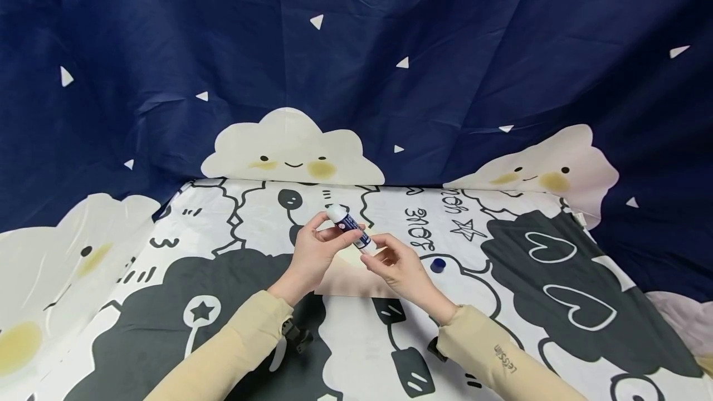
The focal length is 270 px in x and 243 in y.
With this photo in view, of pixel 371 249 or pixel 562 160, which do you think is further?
pixel 562 160

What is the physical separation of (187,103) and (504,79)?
2.046ft

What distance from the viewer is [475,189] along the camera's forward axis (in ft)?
2.49

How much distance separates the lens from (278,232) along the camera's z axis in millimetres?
605

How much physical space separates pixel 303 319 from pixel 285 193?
36.7cm

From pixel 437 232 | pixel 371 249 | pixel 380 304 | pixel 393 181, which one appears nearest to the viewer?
pixel 371 249

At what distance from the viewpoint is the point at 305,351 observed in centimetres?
42.8

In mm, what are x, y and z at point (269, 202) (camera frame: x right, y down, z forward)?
(-208, 6, 685)

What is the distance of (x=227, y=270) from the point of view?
533 mm

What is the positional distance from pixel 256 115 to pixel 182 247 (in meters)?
0.35

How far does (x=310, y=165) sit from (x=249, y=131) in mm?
169

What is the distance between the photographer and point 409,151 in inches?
24.86

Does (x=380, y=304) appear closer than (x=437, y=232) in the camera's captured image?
Yes

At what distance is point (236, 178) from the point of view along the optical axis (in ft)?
2.48

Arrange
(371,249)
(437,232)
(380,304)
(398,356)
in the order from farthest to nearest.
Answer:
(437,232)
(380,304)
(398,356)
(371,249)

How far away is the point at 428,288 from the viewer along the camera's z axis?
349 mm

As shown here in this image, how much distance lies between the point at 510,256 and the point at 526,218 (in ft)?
0.52

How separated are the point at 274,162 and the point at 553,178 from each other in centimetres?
74.5

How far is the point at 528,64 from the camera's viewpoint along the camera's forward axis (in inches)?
18.64

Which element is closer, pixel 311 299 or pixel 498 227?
pixel 311 299

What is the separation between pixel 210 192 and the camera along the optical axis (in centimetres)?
70.4

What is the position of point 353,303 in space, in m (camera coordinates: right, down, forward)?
(0.006, 0.212, 0.489)

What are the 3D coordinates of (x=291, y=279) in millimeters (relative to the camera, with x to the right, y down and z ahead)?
(-73, 111, 335)
